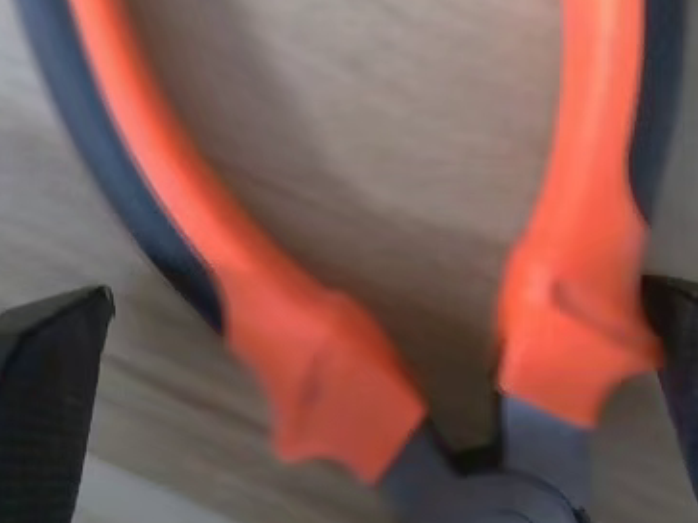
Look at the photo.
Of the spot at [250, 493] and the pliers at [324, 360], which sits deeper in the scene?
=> The spot at [250, 493]
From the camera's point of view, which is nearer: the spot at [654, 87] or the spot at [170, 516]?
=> The spot at [654, 87]
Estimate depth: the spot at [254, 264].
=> Roughly 91 millimetres
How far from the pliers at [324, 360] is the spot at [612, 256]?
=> Roughly 36 millimetres
